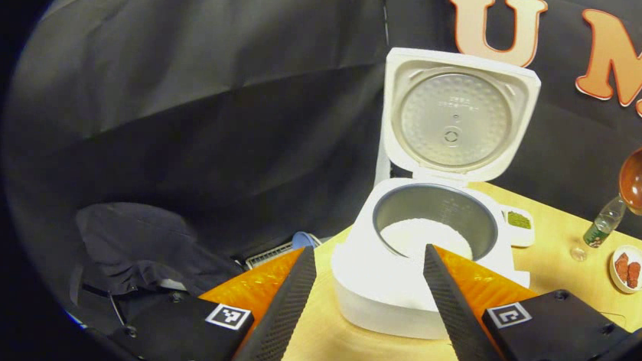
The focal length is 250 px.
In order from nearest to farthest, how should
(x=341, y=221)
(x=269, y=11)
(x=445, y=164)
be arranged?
(x=445, y=164)
(x=269, y=11)
(x=341, y=221)

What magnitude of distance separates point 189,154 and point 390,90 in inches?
20.05

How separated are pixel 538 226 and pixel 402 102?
20.41 inches

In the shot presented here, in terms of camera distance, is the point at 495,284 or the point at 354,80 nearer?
the point at 495,284

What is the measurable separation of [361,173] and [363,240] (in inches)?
35.34

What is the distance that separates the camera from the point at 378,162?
124.7 centimetres

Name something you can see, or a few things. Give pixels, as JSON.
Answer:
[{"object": "bottle", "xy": [601, 228]}]

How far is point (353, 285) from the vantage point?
25.5 centimetres

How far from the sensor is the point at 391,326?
0.279 meters

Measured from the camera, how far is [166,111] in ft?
1.513

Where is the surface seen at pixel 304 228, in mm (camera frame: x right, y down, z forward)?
(-91, 277, 1228)

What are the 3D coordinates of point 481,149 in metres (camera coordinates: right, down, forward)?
(0.268, -0.054, 0.344)

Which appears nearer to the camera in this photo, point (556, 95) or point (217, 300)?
point (217, 300)

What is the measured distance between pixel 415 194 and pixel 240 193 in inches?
21.45

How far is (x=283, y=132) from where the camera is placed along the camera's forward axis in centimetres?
74.6

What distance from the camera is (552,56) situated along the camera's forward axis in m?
0.356

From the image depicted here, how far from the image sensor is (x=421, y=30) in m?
0.710

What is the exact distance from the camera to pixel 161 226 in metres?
0.449
